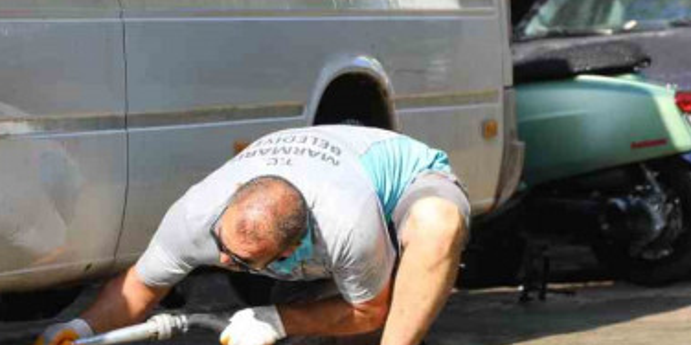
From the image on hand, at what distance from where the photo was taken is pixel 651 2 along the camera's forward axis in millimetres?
13057

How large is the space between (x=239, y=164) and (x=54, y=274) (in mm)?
671

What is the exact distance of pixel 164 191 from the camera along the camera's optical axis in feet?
25.8

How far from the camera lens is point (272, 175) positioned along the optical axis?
724 centimetres

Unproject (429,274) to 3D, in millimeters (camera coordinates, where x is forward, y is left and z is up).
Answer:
(7362, -256, -312)

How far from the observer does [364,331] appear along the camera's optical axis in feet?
24.8

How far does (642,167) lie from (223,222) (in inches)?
191

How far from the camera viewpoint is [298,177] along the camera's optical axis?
7.27 metres

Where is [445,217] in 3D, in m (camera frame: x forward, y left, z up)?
(7.38, -0.31, -0.14)

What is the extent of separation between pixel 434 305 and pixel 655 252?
14.8ft

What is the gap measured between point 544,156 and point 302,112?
311cm

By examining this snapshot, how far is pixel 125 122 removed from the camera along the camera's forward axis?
25.1ft

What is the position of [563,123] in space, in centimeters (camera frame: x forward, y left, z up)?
(1146, -103, 23)

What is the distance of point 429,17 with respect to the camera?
31.4ft

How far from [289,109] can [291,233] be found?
1553 millimetres

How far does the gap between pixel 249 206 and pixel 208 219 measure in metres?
0.20

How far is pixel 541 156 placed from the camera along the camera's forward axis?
454 inches

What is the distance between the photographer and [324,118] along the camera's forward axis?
29.3 ft
